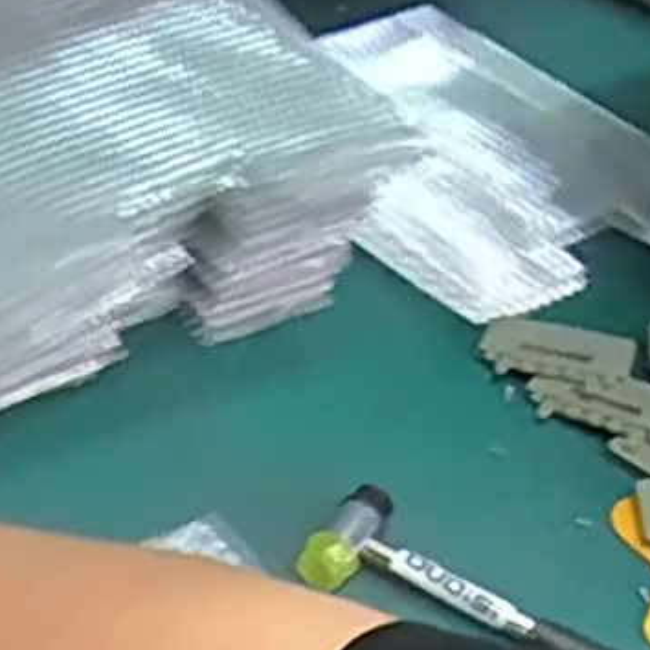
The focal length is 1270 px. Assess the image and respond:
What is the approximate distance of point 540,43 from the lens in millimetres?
1106

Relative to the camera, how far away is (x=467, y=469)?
2.312 ft

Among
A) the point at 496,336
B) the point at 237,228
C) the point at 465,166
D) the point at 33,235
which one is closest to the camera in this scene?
the point at 33,235

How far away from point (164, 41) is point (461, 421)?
0.902 ft

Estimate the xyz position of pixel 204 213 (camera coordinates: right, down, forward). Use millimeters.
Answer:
(-66, -60, 696)

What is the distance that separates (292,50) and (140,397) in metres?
0.212

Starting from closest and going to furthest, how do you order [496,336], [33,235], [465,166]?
1. [33,235]
2. [496,336]
3. [465,166]

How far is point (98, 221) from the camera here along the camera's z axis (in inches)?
24.42

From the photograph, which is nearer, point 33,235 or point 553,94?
point 33,235

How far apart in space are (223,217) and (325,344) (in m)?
0.110

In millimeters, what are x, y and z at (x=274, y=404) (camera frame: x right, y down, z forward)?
(-29, 46, 732)

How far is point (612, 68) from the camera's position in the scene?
0.986 metres

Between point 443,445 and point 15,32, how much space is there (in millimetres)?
343

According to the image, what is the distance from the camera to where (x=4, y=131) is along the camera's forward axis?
2.226 feet

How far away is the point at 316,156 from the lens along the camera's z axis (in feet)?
2.054

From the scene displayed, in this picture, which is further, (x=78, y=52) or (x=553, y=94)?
(x=553, y=94)

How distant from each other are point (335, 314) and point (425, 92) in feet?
1.034

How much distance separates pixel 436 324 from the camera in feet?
2.473

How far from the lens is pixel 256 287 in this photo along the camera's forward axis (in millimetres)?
742

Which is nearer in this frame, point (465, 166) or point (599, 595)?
point (599, 595)

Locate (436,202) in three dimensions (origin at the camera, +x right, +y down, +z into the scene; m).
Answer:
(0.072, -0.079, 0.842)

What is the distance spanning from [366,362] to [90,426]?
16.4 centimetres

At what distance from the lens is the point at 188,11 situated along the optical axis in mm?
756
